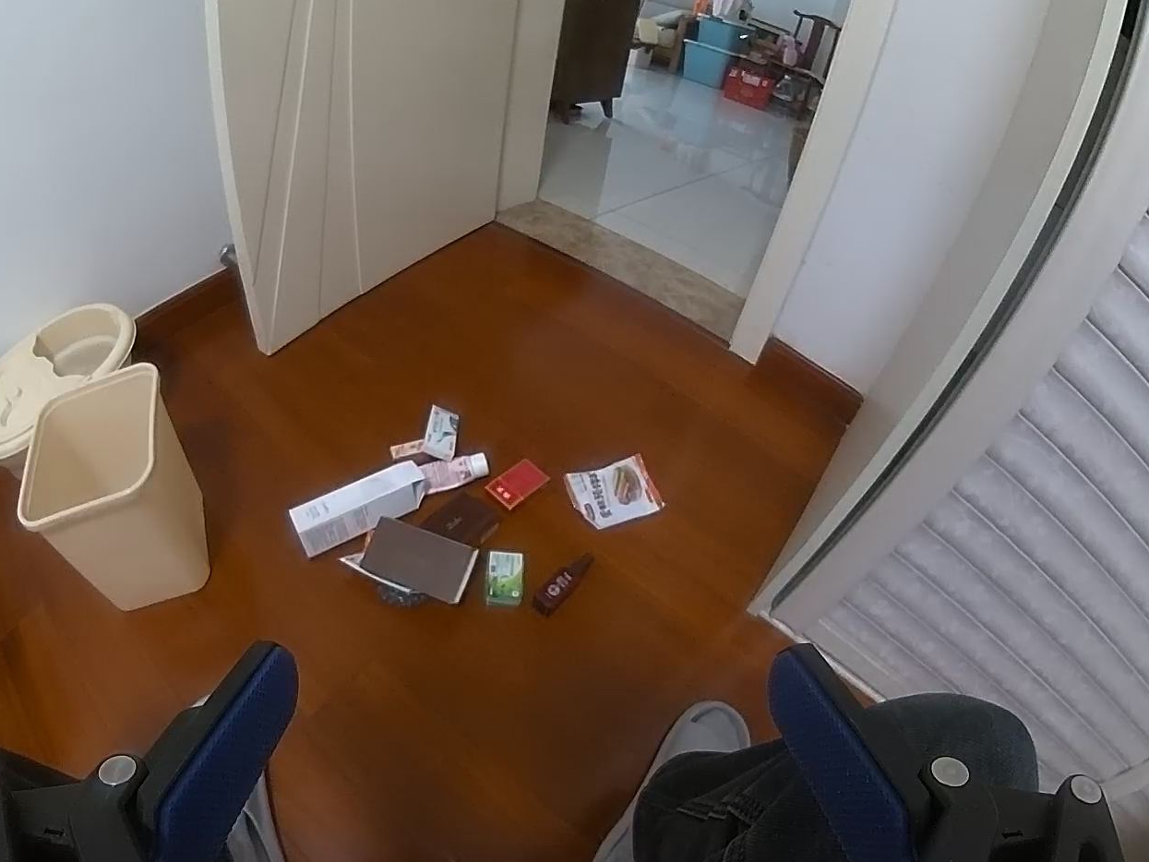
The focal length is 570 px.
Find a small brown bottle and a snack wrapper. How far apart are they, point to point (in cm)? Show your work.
Small brown bottle: at (564, 584), depth ≈ 76.2 cm
Snack wrapper: at (616, 491), depth ≈ 88.5 cm
Difference across the image ≈ 15.3 cm
Depth difference = 88.5 − 76.2 = 12.3 cm
Distance = √(difference across the image² + depth difference²) = √(15.3² + 12.3²) = 19.6 cm
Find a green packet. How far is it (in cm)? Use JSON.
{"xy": [504, 579], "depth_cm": 76.9}
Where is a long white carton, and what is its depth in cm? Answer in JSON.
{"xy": [357, 511], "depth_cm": 76.0}
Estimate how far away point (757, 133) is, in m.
2.777
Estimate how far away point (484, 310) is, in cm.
115.5
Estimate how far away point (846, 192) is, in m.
0.808
